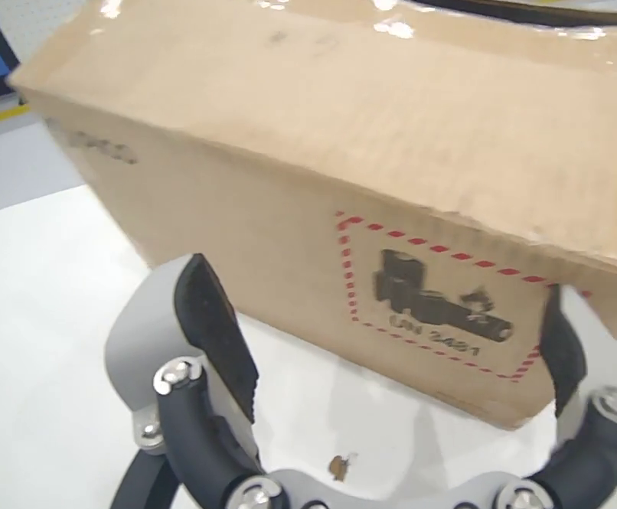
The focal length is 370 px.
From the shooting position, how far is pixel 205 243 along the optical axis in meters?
0.218

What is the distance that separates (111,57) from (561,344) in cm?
22.0

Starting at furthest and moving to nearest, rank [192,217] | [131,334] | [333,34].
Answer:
[192,217] > [333,34] > [131,334]

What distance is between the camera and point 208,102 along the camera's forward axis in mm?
161

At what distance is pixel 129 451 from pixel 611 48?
1.086 feet

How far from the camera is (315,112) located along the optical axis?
0.146 m

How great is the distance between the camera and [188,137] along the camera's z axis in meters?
0.156

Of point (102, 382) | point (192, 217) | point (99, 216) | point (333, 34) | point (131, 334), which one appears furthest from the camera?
point (99, 216)

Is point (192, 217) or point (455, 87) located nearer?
point (455, 87)

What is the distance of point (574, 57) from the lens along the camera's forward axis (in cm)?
12.4

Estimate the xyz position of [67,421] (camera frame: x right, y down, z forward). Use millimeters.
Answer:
(-156, 109, 264)

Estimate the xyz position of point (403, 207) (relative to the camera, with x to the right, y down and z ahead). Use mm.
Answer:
(31, -16, 120)

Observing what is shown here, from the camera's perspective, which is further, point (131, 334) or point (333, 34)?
point (333, 34)

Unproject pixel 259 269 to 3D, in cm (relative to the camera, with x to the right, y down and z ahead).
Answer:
(-2.6, 0.8, 21.2)

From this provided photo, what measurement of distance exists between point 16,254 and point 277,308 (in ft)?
0.880

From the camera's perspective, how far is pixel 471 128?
121mm

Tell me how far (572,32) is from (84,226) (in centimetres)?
40.5

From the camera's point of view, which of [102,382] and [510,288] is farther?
[102,382]

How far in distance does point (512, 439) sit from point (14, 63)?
2.414 m

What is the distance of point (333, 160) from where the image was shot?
0.133m

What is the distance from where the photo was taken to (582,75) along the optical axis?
11.9 cm

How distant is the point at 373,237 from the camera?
140 millimetres
